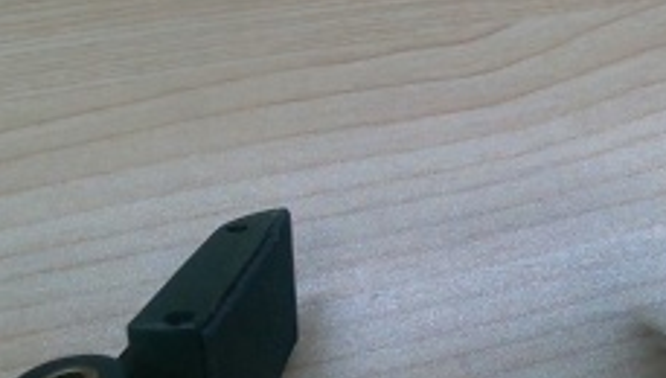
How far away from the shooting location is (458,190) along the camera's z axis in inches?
4.85

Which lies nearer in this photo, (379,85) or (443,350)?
(443,350)

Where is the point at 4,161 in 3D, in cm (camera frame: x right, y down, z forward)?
(-6.6, -0.5, 13.9)

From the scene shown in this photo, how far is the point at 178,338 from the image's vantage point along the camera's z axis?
6.5 cm

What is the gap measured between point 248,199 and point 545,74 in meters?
0.069

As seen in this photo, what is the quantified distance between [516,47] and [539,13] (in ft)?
0.042

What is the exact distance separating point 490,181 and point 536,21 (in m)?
0.046

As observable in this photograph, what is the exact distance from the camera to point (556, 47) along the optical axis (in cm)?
13.9

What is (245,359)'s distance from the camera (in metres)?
0.074

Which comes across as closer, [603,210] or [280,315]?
[280,315]

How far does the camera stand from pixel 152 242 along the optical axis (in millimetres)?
125

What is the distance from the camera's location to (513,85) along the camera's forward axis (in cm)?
13.5

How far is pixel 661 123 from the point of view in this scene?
0.126 m

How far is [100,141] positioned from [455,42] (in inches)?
3.12

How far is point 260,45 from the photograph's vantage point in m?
0.149

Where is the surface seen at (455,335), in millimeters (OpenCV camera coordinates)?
(21, 26, 108)

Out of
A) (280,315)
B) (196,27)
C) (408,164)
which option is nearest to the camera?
(280,315)

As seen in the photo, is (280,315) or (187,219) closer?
(280,315)

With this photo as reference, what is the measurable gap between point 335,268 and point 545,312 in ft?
0.128

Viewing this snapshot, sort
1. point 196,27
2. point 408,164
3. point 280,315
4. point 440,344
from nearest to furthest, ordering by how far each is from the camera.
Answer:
point 280,315, point 440,344, point 408,164, point 196,27

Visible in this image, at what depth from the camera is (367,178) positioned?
0.127m

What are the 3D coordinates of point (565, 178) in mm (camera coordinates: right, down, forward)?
(47, -2, 121)
